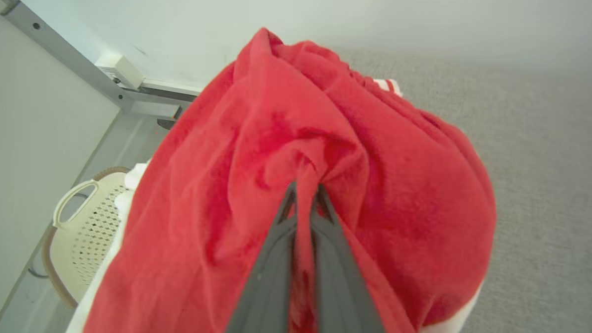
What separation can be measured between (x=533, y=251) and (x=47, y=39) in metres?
0.899

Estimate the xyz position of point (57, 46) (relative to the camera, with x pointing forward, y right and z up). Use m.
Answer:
(0.568, -0.570, 0.287)

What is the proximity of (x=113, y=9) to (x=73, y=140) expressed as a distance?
0.364m

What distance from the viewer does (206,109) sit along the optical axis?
0.167m

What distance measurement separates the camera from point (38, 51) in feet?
1.761

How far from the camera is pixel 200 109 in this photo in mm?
167

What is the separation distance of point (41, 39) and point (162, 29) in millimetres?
319

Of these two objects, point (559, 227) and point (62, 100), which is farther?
point (62, 100)

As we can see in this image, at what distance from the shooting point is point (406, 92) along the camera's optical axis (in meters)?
0.212

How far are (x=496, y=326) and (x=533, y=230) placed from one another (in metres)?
0.064

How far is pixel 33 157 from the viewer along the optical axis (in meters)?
0.552

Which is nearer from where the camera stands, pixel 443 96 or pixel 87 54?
pixel 443 96

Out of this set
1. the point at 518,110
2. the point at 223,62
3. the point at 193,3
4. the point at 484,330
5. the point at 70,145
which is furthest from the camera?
the point at 70,145

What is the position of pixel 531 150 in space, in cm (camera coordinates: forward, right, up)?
(16.4, 16.9, 1.2)

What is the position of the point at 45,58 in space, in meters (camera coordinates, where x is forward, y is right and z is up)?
(0.551, -0.584, 0.254)

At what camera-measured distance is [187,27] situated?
466 mm

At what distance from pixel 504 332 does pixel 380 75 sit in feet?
0.690

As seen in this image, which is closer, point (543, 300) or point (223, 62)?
point (543, 300)

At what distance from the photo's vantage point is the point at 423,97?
20.6 cm

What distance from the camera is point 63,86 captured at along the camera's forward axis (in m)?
0.597

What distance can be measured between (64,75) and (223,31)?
0.469 meters

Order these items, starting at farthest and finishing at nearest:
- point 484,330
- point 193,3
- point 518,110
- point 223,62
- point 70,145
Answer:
point 70,145, point 223,62, point 193,3, point 518,110, point 484,330

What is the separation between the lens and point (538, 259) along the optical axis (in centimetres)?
12.8
